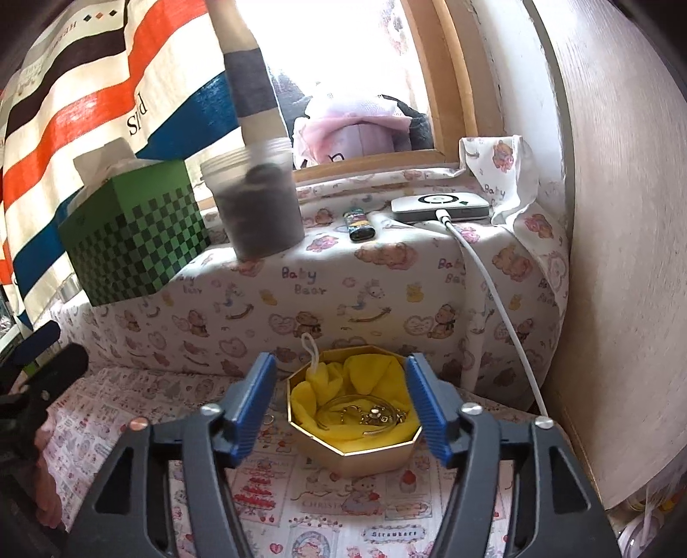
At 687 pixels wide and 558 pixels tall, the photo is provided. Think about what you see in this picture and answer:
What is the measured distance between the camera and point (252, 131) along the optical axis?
19.4 cm

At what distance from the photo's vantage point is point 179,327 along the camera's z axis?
27.6cm

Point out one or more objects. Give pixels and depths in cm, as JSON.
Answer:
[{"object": "gold octagonal jewelry box", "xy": [354, 424], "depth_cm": 19.9}]

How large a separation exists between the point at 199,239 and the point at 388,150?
1.011 feet

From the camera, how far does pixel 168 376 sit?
0.31 meters

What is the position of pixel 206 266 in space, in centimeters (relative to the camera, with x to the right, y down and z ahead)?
(-14.0, -2.4, 24.7)

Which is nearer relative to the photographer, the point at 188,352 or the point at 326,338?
the point at 326,338

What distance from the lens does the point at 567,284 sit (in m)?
0.17

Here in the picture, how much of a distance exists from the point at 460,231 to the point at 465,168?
0.13 metres

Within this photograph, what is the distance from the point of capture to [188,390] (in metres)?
0.29

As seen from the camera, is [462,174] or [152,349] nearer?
[462,174]

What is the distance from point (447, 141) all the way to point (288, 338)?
0.32m

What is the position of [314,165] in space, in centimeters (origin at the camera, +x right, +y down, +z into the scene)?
(-4.1, -18.6, 36.1)

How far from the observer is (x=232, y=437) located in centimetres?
6.6

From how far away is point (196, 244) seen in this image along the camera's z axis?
1.000ft

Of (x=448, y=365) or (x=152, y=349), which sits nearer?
(x=448, y=365)

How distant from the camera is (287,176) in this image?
0.744ft

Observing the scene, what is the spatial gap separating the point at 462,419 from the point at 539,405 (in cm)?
9.1
